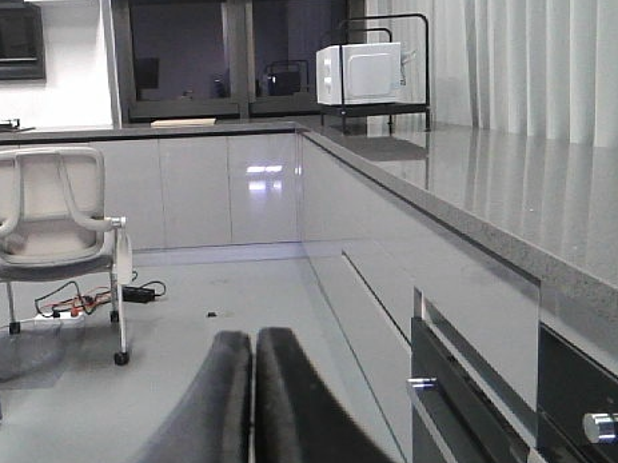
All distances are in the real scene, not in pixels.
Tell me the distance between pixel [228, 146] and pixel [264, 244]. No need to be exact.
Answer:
Roughly 0.6 m
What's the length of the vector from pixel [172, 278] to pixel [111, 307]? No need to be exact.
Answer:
Roughly 0.5 m
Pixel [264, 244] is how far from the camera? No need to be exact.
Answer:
Roughly 3.9 m
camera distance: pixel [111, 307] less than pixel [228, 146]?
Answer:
Yes
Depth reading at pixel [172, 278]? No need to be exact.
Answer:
Roughly 3.6 m
